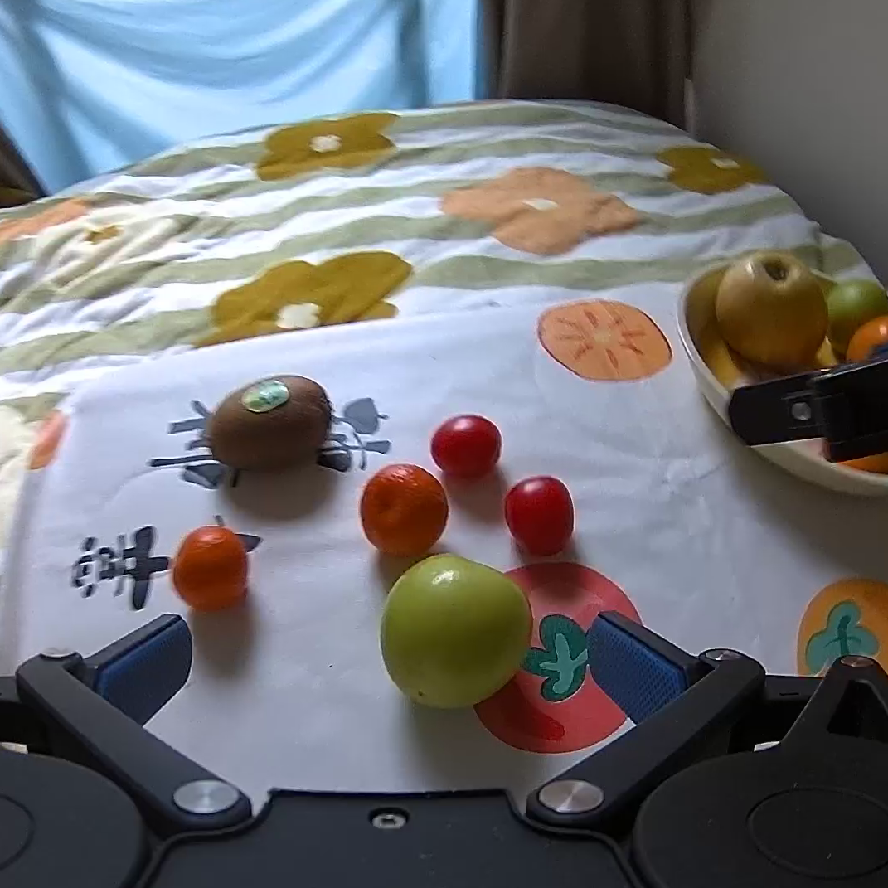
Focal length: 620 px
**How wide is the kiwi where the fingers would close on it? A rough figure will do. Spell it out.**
Four centimetres.

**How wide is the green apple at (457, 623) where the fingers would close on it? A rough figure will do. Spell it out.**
Five centimetres.

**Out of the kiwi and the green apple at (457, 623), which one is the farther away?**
The kiwi.

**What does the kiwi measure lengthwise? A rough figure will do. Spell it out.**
Six centimetres.

